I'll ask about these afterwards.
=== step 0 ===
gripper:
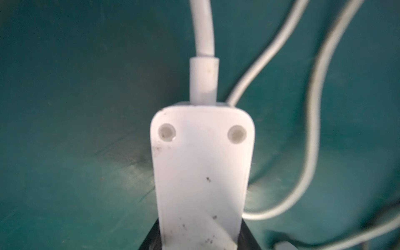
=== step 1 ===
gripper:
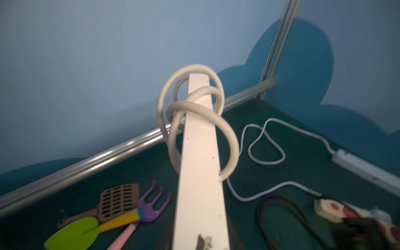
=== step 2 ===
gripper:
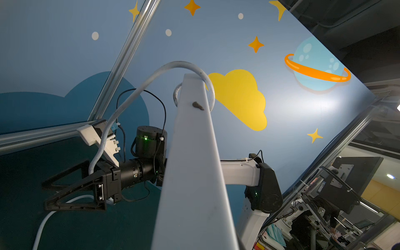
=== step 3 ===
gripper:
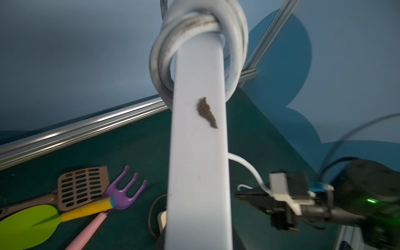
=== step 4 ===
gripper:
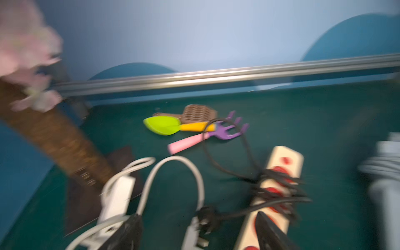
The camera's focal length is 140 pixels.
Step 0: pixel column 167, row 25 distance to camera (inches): 4.1
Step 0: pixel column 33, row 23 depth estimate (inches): 3.7
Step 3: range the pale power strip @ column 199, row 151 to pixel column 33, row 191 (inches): 17.1
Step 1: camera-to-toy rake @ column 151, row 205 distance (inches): 14.4
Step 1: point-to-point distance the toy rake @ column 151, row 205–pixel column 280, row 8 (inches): 29.2
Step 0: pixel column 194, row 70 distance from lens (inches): 2.6
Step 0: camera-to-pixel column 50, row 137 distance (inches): 4.3
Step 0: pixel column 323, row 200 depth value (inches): 6.6
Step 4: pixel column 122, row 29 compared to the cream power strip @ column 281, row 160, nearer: cream power strip @ column 281, row 160
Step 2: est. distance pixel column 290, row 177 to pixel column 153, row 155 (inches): 29.2
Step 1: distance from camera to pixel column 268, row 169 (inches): 17.9
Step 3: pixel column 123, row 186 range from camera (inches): 14.1
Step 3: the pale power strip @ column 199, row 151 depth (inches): 2.4
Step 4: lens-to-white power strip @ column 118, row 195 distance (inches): 8.6
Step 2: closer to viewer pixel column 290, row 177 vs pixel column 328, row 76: pixel column 328, row 76
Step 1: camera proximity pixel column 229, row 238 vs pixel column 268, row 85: pixel column 229, row 238
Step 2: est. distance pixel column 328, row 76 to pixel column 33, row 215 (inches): 43.0
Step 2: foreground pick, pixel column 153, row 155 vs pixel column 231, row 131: pixel column 153, row 155
